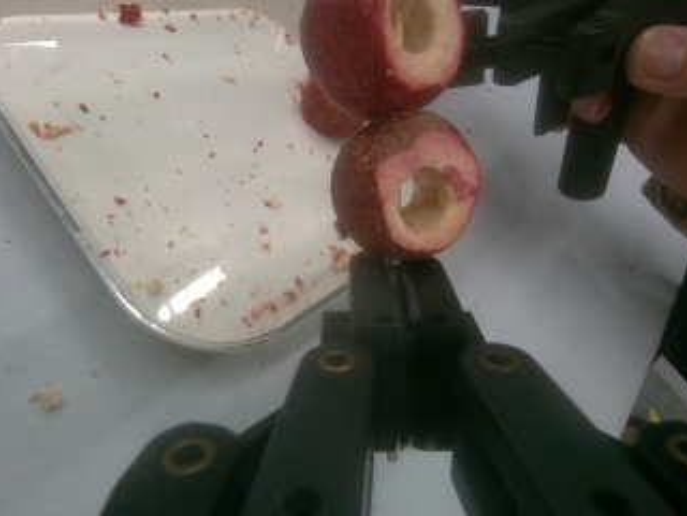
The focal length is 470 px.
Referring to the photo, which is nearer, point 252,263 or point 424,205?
point 424,205

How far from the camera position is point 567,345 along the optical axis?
0.705ft

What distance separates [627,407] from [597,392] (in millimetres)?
19

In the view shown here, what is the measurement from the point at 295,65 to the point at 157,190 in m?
0.104

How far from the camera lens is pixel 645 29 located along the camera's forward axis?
0.151 meters

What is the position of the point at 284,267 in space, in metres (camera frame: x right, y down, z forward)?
(-0.020, 0.003, 0.158)

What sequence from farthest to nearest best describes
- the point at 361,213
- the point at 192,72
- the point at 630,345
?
the point at 630,345 > the point at 192,72 > the point at 361,213

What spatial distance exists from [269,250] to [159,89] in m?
0.074

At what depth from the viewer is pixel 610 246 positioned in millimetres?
285

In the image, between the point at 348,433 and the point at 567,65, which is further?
the point at 567,65

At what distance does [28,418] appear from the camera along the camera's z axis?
0.350 feet

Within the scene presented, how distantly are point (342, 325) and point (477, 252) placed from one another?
0.143m

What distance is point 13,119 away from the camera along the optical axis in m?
0.138

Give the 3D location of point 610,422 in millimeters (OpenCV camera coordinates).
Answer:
(117, 72, 202)

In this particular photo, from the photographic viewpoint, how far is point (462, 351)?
0.080 metres

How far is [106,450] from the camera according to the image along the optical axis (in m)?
0.110

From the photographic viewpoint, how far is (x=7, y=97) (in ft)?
0.462

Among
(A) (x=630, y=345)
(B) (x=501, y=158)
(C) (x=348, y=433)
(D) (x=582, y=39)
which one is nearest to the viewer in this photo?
(C) (x=348, y=433)

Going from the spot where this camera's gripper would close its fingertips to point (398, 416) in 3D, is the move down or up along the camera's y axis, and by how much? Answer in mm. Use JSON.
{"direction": "down", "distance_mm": 19}

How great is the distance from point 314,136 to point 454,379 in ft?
0.479

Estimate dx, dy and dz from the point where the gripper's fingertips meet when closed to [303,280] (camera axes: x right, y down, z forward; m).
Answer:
(-0.024, 0.000, 0.046)

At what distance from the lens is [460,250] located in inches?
8.38

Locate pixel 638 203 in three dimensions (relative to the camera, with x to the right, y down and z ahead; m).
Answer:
(0.216, -0.040, 0.338)

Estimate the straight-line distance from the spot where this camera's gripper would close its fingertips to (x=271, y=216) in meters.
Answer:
0.068

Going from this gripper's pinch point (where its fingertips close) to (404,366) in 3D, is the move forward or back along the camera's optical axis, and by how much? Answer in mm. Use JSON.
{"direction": "back", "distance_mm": 33}

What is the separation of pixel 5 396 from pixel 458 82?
0.163 m

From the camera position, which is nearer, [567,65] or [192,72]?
[567,65]
